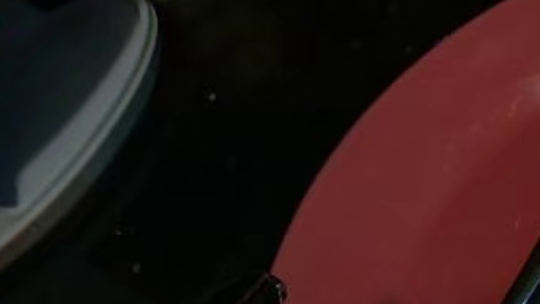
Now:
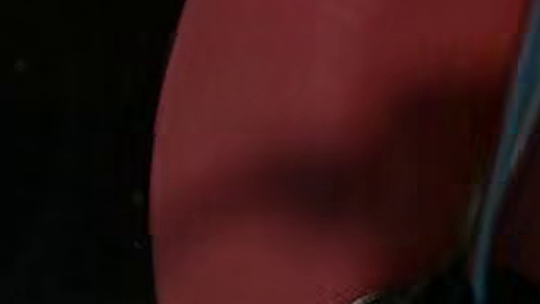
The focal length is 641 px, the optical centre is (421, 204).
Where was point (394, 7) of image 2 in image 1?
[489, 190]
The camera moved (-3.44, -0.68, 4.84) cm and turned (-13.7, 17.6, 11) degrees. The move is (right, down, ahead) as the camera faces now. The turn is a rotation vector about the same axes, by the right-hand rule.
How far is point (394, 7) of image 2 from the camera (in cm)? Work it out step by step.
Match in image 1: (489, 190)
Lens distortion: small
Corrected for the turn = (489, 190) rotated by (13.7, -17.6, -11) degrees = (270, 37)
Parallax in x = 270 − 394 = -124 px
Pixels from centre = 270 − 421 = -151 px
Depth = (focal length × move right − pixels from centre × move ahead) / parallax = (641 × (-3.44) − (-151) × 4.84) / (-124) = (-2205.04 − (-730.84)) / (-124) = -1474.2 / (-124) = 11.9 cm
